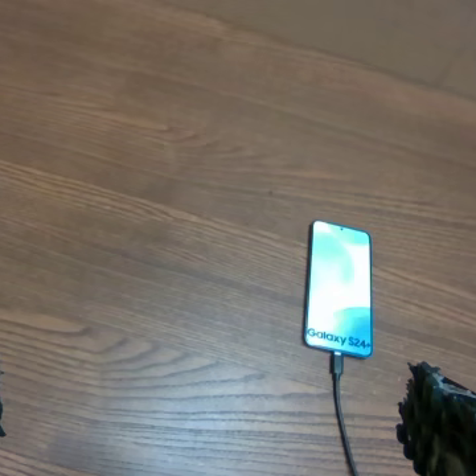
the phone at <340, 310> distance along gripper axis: 13 inches
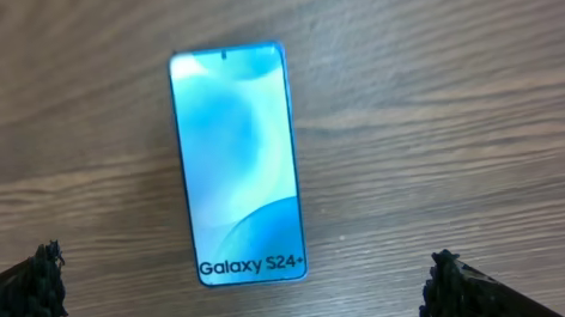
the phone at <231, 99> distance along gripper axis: 6 inches
